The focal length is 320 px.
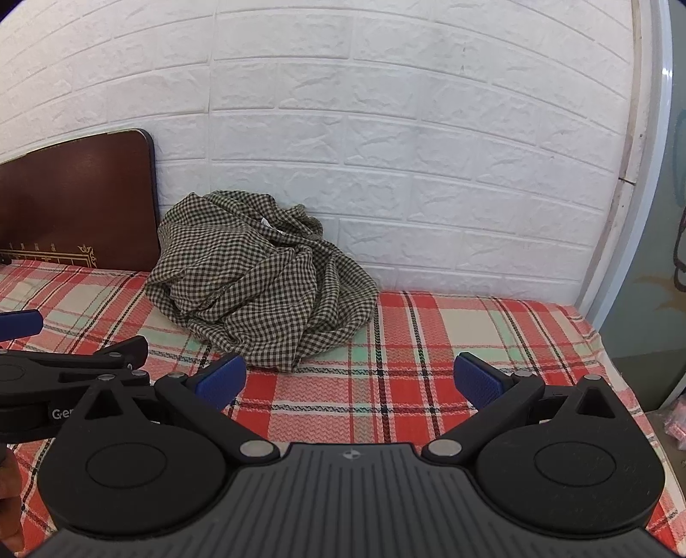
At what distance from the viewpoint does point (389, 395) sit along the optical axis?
30.1 centimetres

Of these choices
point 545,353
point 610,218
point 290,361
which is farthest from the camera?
point 610,218

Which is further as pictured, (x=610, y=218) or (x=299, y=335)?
(x=610, y=218)

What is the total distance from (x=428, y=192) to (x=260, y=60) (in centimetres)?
28.8

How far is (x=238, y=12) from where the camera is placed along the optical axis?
29.6cm

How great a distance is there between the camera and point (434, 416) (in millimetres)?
280

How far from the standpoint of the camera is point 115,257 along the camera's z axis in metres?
0.432

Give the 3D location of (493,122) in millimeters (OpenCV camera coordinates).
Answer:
(198, -206, 371)

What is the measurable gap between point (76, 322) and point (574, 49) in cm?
81.6

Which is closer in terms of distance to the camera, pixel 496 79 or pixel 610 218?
pixel 496 79

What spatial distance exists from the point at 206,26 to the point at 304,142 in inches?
8.77

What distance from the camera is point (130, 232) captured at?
41.3 cm

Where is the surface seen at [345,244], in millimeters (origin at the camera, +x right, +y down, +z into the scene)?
(-3, -43, 462)

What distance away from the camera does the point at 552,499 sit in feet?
0.112

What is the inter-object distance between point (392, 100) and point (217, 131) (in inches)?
9.08

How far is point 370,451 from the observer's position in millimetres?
54

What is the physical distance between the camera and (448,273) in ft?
1.593

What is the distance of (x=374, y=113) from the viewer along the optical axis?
37.2 centimetres

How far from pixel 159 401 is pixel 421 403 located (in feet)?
0.889

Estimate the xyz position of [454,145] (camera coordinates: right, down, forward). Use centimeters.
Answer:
(14.2, -17.2, 39.0)

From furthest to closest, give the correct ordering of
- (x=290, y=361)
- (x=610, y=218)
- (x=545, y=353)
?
(x=610, y=218) → (x=545, y=353) → (x=290, y=361)

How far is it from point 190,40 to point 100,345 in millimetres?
408
